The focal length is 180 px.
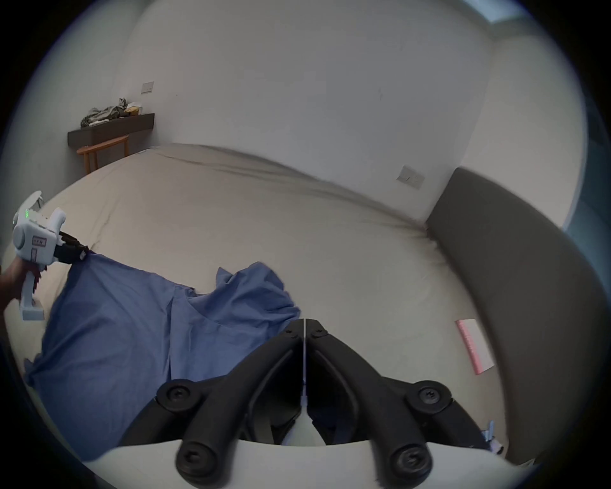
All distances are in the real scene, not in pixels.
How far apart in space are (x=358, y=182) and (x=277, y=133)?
58.8 cm

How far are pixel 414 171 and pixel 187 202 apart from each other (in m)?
1.22

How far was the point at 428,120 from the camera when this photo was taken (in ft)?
2.47

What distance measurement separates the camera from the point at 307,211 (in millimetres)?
681

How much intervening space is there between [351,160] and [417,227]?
0.59 meters

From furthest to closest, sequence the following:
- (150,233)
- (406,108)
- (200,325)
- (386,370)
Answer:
1. (406,108)
2. (150,233)
3. (386,370)
4. (200,325)

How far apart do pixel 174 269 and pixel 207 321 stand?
0.486 ft

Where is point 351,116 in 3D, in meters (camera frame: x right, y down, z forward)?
(0.261, -0.739, 0.847)

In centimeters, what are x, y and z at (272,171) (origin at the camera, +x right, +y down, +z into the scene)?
(-18.2, -40.3, 93.2)

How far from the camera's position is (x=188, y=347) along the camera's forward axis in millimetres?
212

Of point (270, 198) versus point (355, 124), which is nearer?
point (270, 198)

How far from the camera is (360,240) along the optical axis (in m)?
0.64

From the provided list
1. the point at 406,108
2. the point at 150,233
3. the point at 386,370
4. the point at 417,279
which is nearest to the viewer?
the point at 386,370

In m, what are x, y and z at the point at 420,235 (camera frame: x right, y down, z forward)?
(0.670, -0.056, 0.918)

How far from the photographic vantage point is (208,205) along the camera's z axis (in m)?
0.53

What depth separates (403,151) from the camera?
35.64 inches

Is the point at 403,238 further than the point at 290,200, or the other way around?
the point at 403,238

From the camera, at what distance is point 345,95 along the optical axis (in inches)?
30.61

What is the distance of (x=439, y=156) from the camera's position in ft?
2.82

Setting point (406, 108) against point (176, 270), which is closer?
point (176, 270)

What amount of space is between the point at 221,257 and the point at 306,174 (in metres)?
0.84

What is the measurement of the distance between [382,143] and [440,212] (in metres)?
0.57

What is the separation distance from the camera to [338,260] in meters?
0.51
